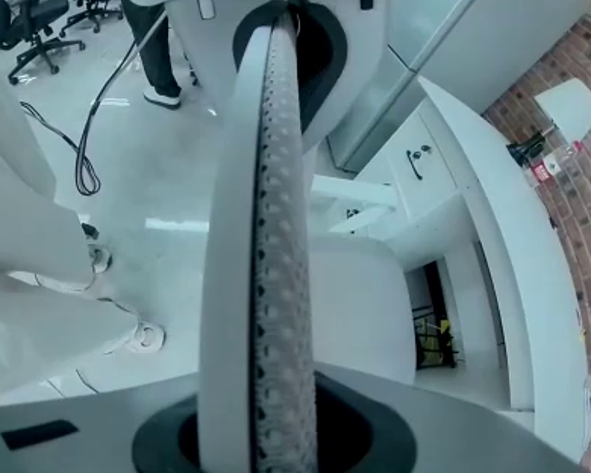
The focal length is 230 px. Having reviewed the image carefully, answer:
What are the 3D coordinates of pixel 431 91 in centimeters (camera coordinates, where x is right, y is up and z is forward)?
(38.4, 40.7, 53.7)

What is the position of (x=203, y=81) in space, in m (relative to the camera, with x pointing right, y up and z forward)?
(-0.044, 0.077, 0.096)

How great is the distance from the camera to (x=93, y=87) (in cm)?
97.1

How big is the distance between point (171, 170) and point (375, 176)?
2.849 feet

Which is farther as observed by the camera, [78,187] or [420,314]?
[420,314]

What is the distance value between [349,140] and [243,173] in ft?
4.054

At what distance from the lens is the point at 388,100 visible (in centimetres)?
89.0

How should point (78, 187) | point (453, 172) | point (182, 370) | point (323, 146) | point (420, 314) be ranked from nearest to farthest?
point (453, 172), point (182, 370), point (78, 187), point (420, 314), point (323, 146)

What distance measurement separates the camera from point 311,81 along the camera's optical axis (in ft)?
0.354

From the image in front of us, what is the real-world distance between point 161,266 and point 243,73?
2.791 feet

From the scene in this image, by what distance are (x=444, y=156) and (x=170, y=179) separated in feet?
3.362

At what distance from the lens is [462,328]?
2.598 ft

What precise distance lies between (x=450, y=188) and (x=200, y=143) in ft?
3.527

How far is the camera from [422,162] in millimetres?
611

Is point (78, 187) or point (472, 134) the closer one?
point (472, 134)

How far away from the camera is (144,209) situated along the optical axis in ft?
2.713

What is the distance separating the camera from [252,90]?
0.088 meters

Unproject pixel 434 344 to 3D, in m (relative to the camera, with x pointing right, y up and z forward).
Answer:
(0.726, -0.553, 1.022)

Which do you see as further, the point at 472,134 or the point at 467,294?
the point at 467,294

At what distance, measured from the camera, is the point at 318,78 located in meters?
0.103

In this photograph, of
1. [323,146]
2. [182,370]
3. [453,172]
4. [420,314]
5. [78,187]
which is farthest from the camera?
[323,146]

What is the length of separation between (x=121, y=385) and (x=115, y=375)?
43mm

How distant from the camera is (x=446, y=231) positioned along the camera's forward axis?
71.1cm
